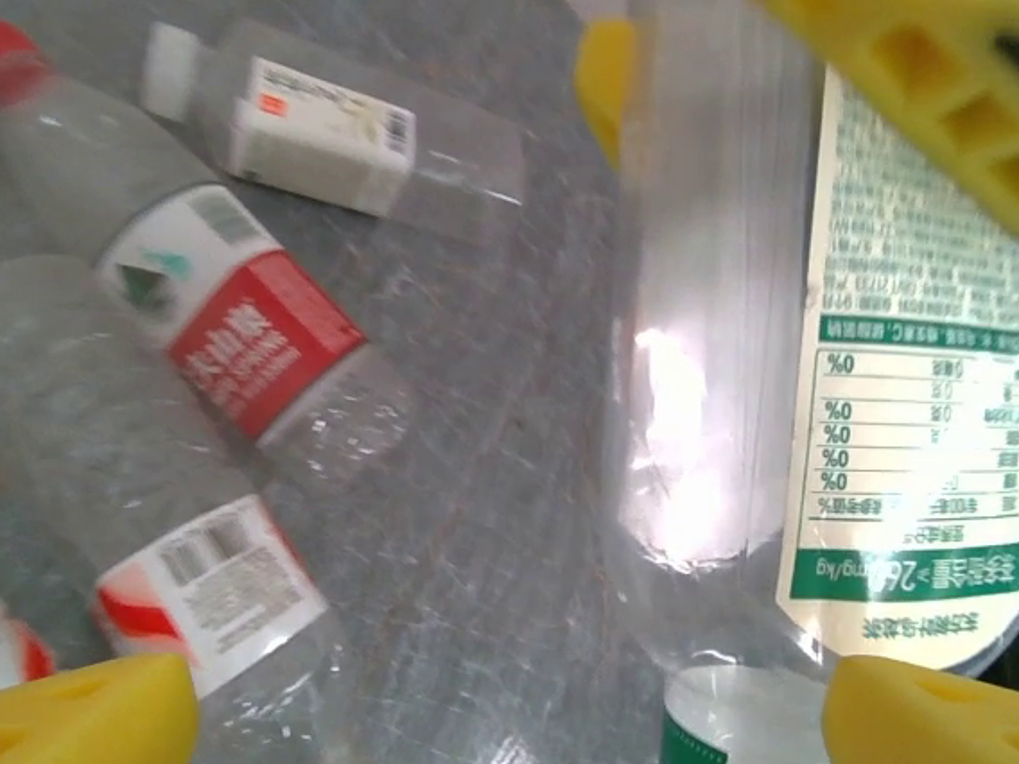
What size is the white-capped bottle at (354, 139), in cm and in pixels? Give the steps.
Physical size ~ 22.5 cm
Edge pixels: (148, 61), (518, 202)
Size in the image = sqrt((518 - 148)**2 + (202 - 61)**2) = 396 px
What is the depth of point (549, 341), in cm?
42.9
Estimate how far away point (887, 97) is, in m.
0.086
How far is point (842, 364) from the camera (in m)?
0.092
